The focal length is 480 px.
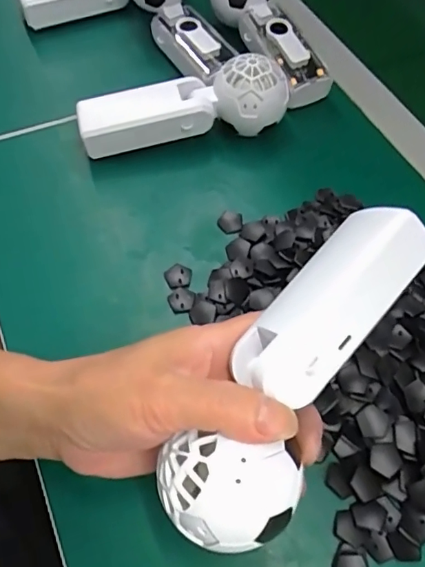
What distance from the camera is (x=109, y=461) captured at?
0.727ft

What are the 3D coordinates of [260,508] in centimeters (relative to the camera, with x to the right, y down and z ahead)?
(1.9, 8.9, 19.1)

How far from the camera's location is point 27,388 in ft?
0.709

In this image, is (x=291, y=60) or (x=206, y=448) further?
(x=291, y=60)

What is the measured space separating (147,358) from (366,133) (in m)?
0.295

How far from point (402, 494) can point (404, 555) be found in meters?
0.030

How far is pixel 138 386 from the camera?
199 mm

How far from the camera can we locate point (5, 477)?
1.271ft

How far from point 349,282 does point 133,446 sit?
11.9 centimetres

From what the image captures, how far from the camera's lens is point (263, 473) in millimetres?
192

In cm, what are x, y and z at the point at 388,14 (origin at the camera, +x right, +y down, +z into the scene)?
(26.1, -39.9, 70.9)

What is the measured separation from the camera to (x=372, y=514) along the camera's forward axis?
26.7cm

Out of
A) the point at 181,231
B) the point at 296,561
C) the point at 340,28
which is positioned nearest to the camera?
the point at 296,561

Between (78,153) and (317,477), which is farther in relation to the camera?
(78,153)

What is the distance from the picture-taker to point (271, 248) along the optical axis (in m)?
0.356

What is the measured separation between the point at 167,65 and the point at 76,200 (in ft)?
0.653

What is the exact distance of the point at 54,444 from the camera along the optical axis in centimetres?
21.8

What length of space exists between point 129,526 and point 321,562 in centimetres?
10.4

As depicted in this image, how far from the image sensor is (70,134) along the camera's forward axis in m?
0.409

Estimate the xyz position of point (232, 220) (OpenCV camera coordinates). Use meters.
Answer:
(0.015, -0.048, 0.373)

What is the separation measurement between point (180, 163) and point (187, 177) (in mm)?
15

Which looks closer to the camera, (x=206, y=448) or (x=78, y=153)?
(x=206, y=448)

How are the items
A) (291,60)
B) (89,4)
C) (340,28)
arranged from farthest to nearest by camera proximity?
(340,28), (89,4), (291,60)
